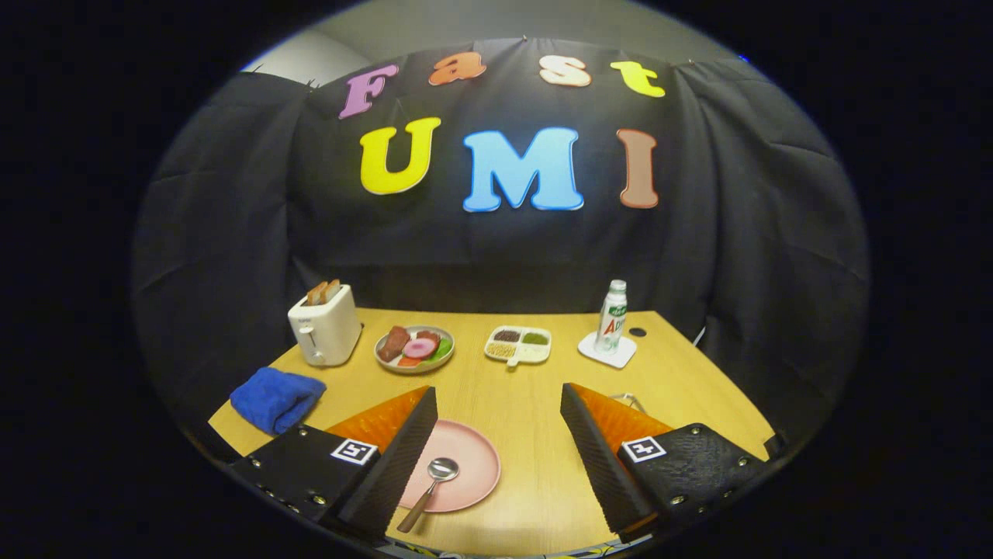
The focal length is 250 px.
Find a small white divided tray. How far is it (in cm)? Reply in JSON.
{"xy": [519, 345], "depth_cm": 58.9}
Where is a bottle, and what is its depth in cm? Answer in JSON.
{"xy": [613, 317], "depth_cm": 52.4}
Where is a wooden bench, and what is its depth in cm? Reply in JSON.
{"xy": [535, 387], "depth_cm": 45.9}
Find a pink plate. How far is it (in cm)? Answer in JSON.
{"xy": [473, 465], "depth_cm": 26.0}
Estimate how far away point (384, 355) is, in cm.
49.5
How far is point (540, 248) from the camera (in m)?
0.70
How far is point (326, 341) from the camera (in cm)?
43.2
